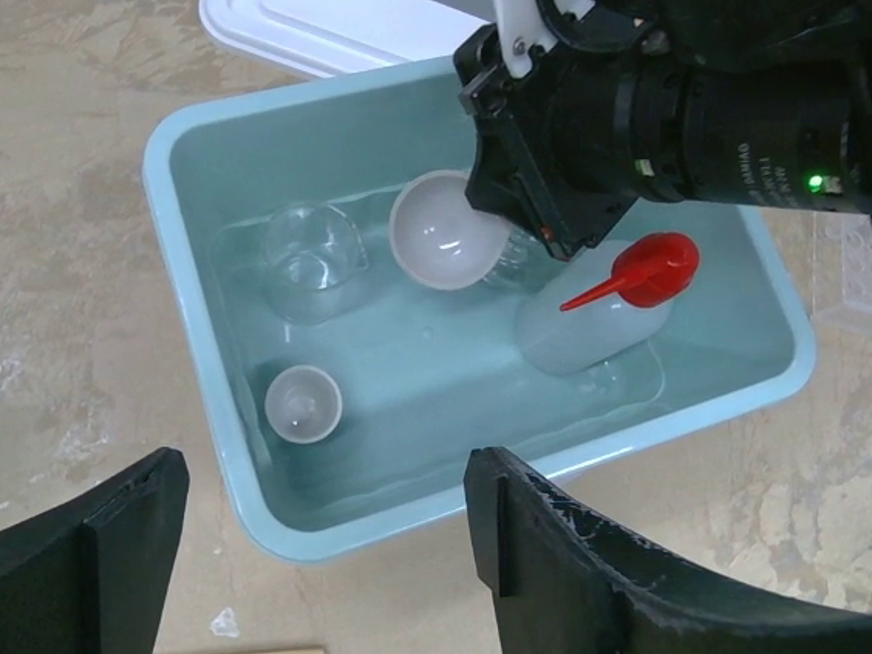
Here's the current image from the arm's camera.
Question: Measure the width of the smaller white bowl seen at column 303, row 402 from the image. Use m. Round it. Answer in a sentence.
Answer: The width of the smaller white bowl seen at column 303, row 402 is 0.04 m.

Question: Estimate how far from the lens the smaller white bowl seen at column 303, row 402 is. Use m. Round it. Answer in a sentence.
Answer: The camera is separated from the smaller white bowl seen at column 303, row 402 by 0.39 m.

